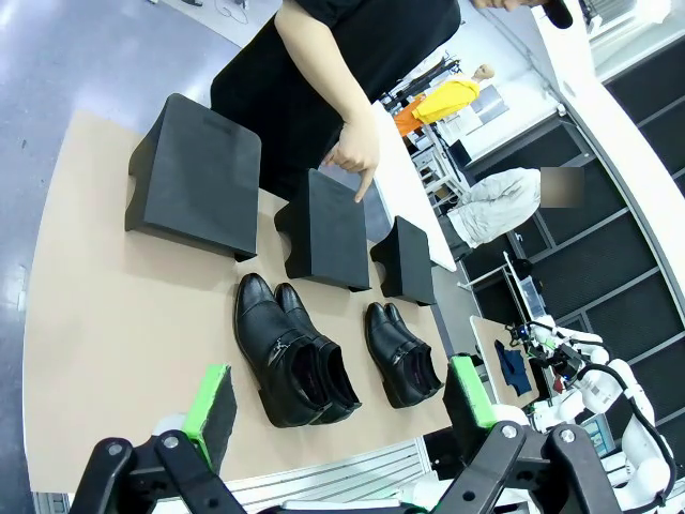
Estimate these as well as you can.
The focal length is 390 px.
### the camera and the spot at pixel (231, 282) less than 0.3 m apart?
nope

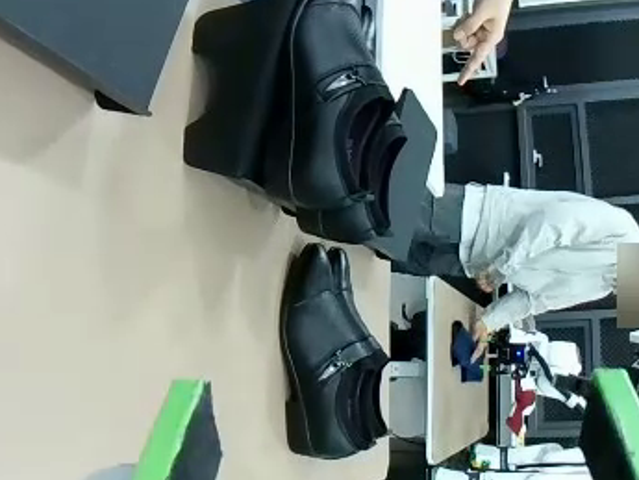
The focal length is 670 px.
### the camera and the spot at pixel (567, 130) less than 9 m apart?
yep

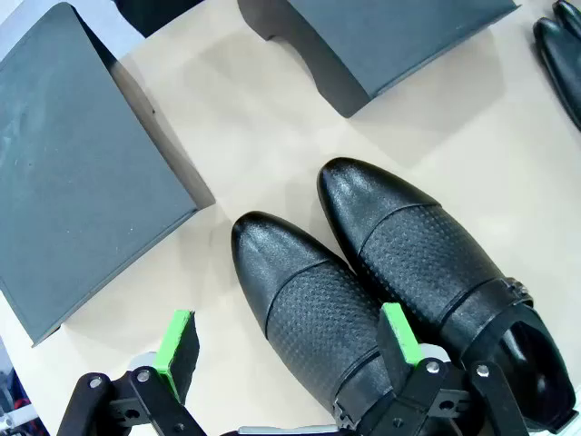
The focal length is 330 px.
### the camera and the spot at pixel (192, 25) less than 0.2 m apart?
nope

